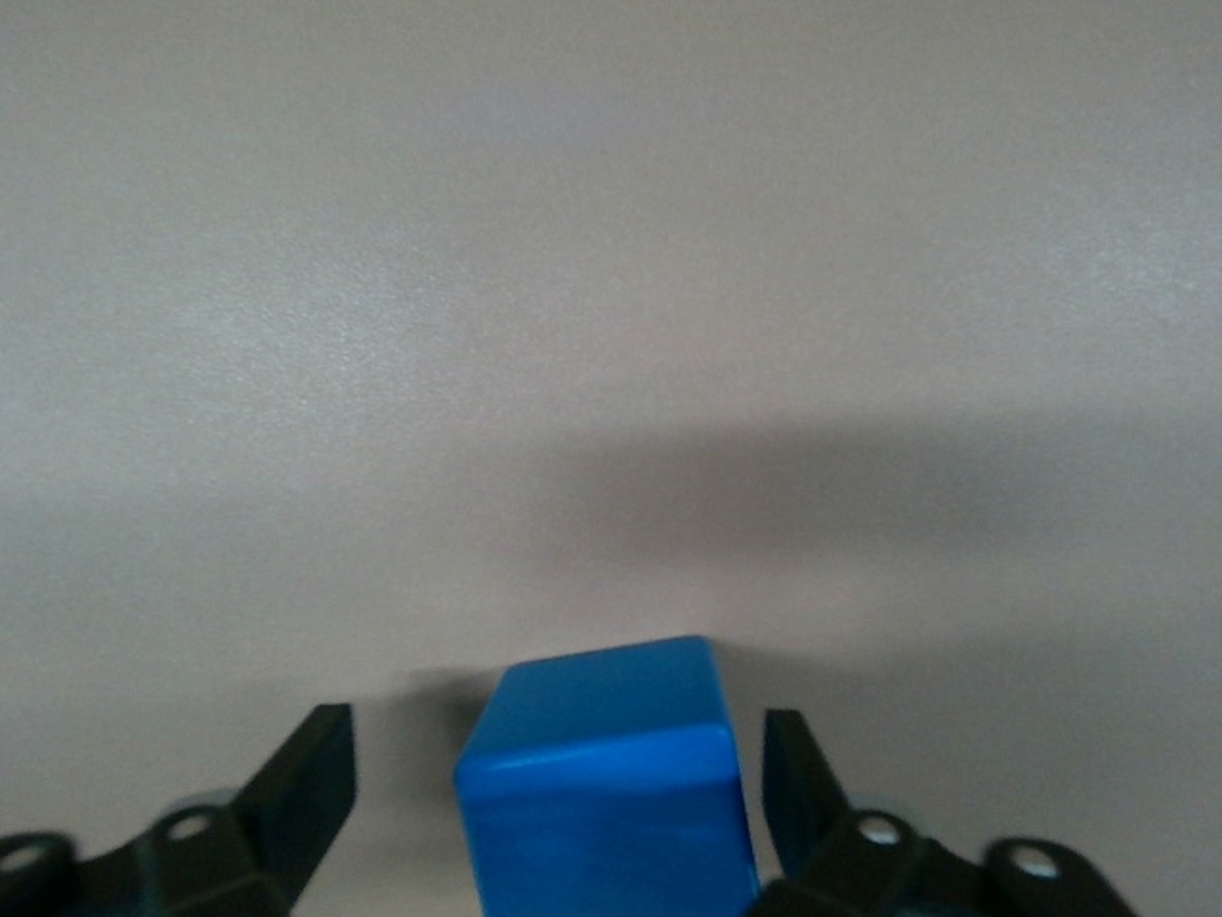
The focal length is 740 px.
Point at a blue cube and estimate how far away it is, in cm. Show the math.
Location: (596, 774)
Endpoints: (465, 816), (740, 772)
Apparent span = sqrt((740 - 465)^2 + (816 - 772)^2) = 278 px
Physical span ≈ 4.8 cm
Depth = focal length * physical span / apparent span = 740 * 4.8 / 278 = 12.8 cm
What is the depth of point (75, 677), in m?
0.178
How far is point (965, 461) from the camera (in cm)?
16.7
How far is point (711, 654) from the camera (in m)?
0.161
